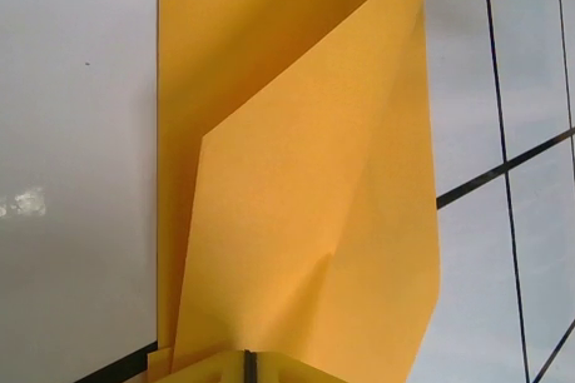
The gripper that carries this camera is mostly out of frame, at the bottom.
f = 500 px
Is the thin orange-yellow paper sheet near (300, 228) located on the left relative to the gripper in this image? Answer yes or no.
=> no
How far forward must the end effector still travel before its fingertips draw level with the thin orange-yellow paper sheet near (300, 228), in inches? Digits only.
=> 0.8
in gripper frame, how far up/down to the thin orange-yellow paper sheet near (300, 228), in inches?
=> up: 0.8
